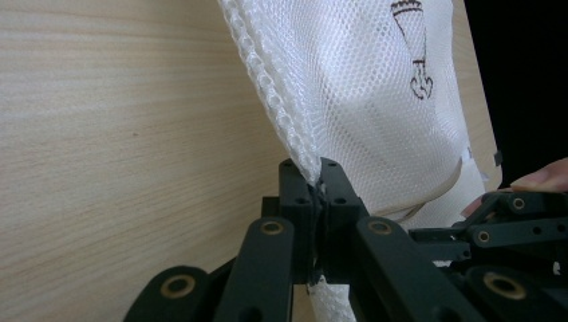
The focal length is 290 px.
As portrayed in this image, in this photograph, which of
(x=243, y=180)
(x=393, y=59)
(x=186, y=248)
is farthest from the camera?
(x=393, y=59)

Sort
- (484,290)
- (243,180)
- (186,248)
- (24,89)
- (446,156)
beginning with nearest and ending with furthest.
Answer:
(484,290) < (24,89) < (186,248) < (243,180) < (446,156)

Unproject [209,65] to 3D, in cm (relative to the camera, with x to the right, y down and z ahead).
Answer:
(-3.7, -4.8, 14.6)

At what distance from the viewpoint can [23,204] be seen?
91 millimetres

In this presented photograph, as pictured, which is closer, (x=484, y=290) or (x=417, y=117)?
(x=484, y=290)

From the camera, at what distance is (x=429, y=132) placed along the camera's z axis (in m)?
0.20

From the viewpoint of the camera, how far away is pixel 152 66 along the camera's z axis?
0.12 m

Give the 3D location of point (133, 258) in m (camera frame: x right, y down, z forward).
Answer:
(-0.058, 0.038, 0.111)

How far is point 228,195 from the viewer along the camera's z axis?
0.14 metres

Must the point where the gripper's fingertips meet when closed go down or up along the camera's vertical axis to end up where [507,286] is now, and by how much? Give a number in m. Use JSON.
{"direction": "down", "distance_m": 0.017}

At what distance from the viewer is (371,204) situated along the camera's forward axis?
19.2 centimetres

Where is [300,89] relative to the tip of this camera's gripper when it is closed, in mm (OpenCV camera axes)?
(-3, -36, 6)

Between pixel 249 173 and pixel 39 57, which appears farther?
pixel 249 173

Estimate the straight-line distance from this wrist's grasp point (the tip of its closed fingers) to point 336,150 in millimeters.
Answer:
68

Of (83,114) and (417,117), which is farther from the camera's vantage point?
(417,117)

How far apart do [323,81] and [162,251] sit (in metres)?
0.12

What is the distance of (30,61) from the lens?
97mm

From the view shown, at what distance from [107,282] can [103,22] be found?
0.327 feet

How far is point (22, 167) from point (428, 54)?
0.750 ft

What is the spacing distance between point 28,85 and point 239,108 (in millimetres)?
85

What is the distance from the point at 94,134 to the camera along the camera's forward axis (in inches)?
4.22

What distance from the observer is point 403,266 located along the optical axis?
0.183 feet

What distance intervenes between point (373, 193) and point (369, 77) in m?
0.07

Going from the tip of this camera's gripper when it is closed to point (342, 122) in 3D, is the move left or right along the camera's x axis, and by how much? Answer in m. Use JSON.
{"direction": "right", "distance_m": 0.025}

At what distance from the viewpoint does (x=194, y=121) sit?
13.6cm

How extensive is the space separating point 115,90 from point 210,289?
0.308 ft

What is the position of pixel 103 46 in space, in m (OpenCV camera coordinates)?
(-0.070, -0.045, 0.113)
